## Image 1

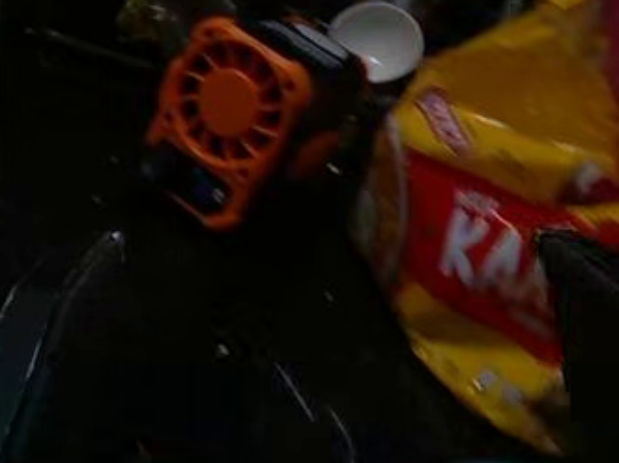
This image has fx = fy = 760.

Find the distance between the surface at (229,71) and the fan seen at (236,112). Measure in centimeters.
1.7 cm

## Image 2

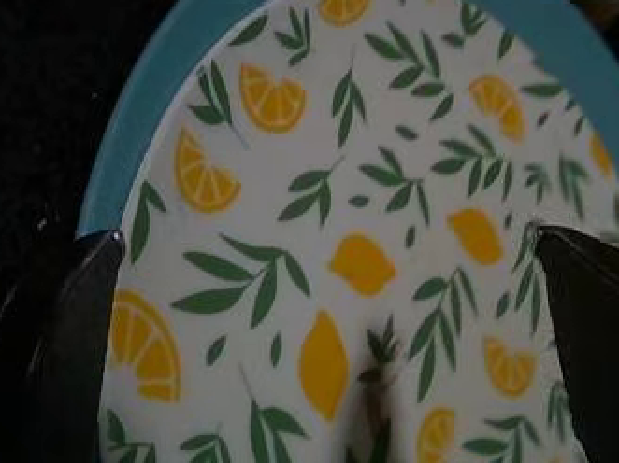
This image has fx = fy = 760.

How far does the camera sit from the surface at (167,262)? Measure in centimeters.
13.6 cm

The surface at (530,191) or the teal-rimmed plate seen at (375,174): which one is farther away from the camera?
The surface at (530,191)

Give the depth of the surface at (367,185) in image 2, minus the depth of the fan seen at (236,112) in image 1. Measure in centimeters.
-13.6 cm

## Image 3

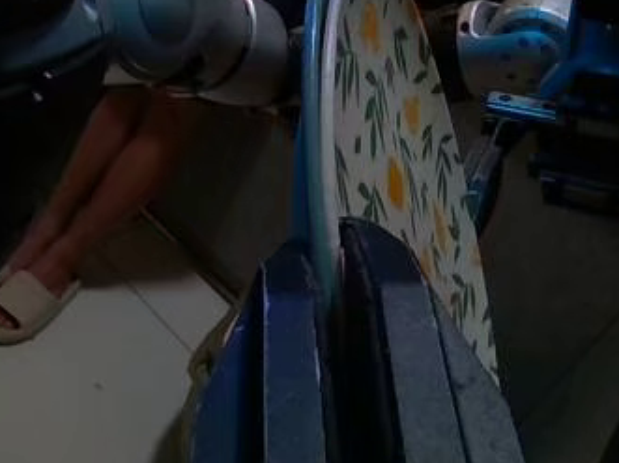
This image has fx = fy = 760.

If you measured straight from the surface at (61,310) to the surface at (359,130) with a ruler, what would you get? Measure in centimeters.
142.2 cm

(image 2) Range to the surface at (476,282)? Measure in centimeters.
18.7 cm

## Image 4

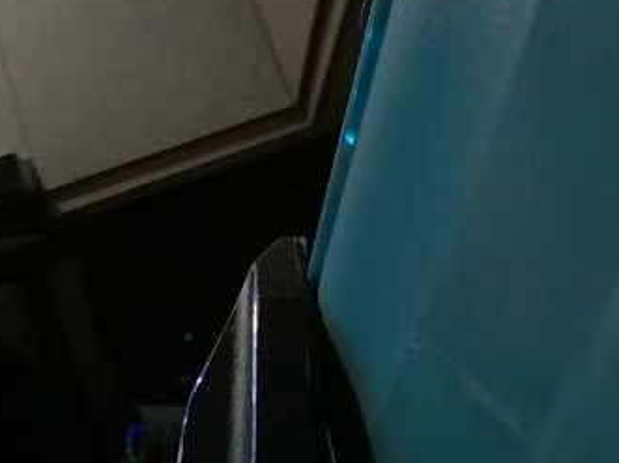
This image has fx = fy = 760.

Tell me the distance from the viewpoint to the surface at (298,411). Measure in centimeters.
7.7 cm

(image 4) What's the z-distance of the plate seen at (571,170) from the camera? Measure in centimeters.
6.8 cm

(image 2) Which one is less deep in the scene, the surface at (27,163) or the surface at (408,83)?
The surface at (27,163)

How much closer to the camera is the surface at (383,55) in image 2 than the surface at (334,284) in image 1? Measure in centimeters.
17.6 cm

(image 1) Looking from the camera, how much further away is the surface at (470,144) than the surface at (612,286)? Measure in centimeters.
22.5 cm

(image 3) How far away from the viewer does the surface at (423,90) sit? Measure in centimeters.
21.7 cm

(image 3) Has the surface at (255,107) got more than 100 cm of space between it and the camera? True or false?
False

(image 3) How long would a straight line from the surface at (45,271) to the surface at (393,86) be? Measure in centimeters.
134.2 cm

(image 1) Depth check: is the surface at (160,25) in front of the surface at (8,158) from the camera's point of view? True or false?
False

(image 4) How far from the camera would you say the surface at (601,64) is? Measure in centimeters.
6.5 cm

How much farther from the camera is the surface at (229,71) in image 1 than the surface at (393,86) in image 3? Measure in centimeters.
10.9 cm

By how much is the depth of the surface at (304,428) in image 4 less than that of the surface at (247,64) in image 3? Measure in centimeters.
34.9 cm

